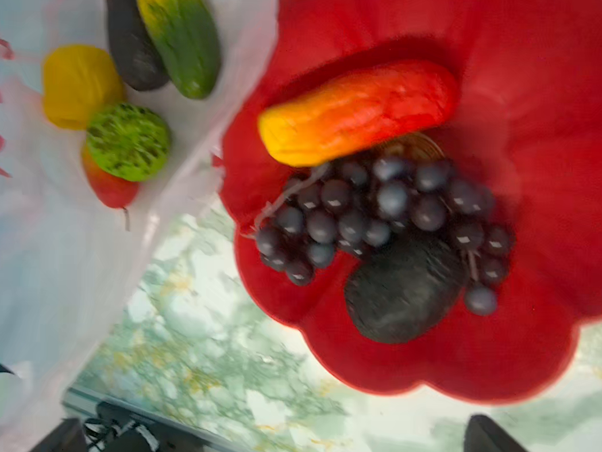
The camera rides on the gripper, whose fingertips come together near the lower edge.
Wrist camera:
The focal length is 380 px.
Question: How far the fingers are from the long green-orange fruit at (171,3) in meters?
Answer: I estimate 0.289 m.

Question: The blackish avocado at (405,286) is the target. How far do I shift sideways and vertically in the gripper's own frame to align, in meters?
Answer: Shift 0.078 m to the right and 0.040 m down.

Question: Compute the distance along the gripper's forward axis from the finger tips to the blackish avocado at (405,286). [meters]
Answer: Looks like 0.118 m.

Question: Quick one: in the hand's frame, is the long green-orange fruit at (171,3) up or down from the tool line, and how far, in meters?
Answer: Go 0.095 m up.

